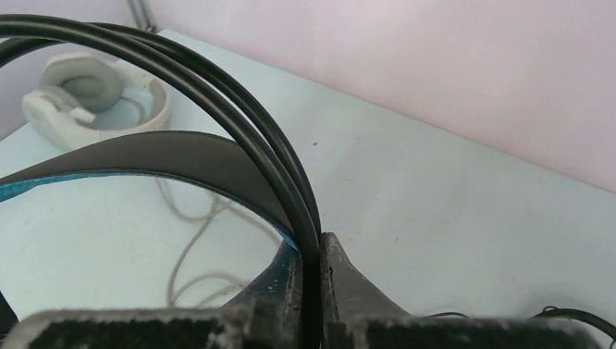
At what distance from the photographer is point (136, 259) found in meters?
0.514

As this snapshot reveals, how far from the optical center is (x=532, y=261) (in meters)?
0.510

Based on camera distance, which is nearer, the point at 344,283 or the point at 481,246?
the point at 344,283

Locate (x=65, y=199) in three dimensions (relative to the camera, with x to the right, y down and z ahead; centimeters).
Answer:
(-35.1, 3.6, 57.5)

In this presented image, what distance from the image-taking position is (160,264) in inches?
20.04

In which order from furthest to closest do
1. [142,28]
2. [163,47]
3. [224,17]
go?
[142,28], [224,17], [163,47]

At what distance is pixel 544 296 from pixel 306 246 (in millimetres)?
488

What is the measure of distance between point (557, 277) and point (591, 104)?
0.232m

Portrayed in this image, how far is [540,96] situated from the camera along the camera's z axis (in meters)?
0.548

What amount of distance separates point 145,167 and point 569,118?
59.7 centimetres

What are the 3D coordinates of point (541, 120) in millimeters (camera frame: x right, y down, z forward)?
(337, -77, 569)

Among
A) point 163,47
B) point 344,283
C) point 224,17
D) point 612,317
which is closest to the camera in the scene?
point 344,283

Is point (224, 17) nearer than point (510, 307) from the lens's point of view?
No

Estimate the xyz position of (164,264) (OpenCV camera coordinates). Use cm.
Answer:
(-18.5, 11.6, 50.9)

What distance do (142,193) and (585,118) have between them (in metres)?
0.629

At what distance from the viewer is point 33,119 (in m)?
0.584

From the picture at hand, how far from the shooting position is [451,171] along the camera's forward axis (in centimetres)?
60.7

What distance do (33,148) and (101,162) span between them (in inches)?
25.03

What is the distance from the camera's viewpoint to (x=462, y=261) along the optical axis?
1.675 ft

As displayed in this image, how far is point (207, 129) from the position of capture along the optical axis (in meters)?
0.664

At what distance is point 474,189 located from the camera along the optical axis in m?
0.586

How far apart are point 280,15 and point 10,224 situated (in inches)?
20.39

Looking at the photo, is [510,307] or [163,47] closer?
[163,47]
